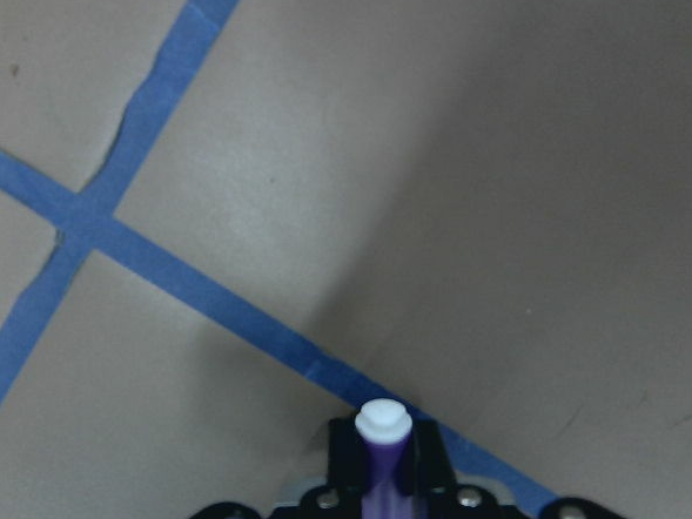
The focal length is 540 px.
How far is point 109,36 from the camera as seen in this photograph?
126 mm

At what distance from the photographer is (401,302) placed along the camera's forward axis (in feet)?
0.480

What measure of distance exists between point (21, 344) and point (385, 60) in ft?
0.398

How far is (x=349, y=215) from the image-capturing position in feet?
0.457

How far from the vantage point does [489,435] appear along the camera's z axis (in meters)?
0.158

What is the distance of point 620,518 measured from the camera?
105 millimetres

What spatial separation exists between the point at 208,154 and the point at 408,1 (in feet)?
0.195

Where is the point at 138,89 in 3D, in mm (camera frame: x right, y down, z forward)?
(-50, -41, 130)

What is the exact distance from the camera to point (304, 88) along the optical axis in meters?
0.131

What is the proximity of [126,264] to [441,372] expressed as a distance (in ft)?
0.294

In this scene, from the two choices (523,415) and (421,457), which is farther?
(523,415)

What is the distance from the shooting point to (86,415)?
0.153 meters

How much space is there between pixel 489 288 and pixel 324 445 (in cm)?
6.5

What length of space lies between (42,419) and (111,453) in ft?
0.070

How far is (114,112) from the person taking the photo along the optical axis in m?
0.131

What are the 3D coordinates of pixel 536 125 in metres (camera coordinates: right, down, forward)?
(0.047, -0.033, 0.134)

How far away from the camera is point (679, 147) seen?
13.6cm

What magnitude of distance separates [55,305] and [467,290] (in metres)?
0.109

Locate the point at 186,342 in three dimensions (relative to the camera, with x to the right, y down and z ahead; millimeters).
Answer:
(-43, 23, 148)
